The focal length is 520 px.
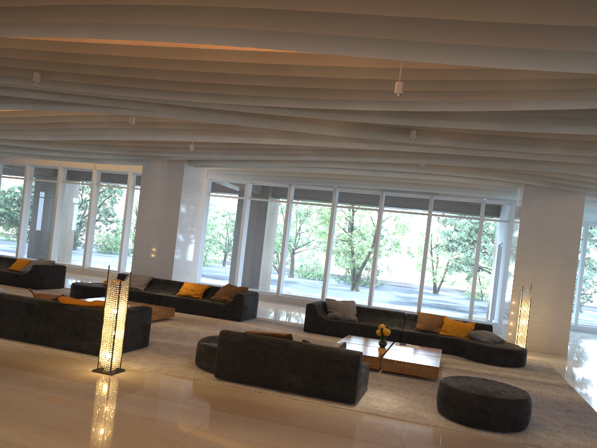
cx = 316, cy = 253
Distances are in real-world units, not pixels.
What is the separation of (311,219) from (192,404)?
10.7 meters

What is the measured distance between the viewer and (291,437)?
4.45 metres

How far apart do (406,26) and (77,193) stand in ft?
51.5

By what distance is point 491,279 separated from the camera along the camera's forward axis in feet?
45.9

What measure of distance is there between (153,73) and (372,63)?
299 centimetres

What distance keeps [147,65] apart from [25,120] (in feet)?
21.5

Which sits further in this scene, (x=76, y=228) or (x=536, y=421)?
(x=76, y=228)

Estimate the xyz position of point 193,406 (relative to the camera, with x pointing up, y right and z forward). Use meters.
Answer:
(-1.47, -1.18, 4.96)

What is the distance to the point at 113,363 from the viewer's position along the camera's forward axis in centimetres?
580

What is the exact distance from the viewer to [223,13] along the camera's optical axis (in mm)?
4805

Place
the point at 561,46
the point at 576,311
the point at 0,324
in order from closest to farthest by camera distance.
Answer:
the point at 561,46, the point at 0,324, the point at 576,311

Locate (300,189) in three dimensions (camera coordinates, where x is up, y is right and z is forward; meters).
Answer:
(1.93, -0.48, 15.49)

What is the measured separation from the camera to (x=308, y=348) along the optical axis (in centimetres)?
566

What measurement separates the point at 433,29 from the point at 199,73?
11.3 ft

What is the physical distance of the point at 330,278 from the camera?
15.2m

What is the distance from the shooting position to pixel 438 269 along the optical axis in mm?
14373

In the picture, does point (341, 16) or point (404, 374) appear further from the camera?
point (404, 374)

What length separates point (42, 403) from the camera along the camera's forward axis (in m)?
4.57

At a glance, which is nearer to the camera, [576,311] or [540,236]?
[540,236]

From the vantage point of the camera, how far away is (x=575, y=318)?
16.7 m

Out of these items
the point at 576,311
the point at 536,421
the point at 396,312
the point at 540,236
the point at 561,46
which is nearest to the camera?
the point at 561,46

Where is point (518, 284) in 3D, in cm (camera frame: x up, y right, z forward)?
(-67, 443, 1133)

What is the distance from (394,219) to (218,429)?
434 inches
